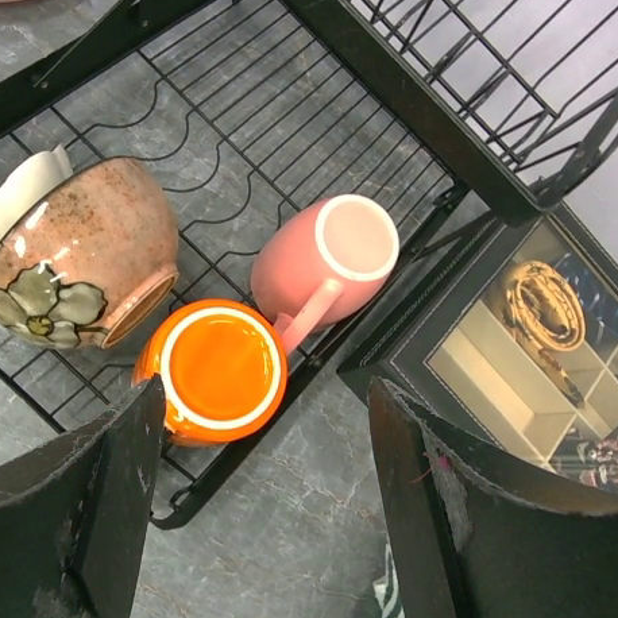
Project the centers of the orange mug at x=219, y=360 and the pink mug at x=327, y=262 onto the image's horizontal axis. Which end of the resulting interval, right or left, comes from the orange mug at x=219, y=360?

left

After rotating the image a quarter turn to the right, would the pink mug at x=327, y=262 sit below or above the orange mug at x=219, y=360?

below

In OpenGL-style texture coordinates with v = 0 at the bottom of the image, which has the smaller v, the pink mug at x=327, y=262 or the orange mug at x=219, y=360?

the orange mug

